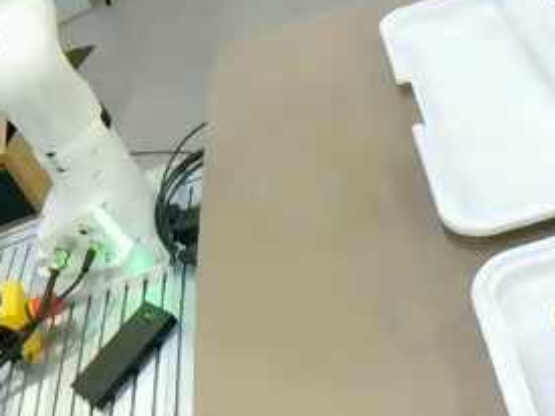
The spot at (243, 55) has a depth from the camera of 1067 millimeters.
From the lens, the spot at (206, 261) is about 748 millimeters away.
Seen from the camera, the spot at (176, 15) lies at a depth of 3646 millimeters.
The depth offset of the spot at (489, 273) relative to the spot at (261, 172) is -263 millimeters.
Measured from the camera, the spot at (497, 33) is 863 millimeters away.
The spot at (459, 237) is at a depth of 645 millimeters.
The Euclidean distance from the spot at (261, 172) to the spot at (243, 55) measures 304 millimeters.
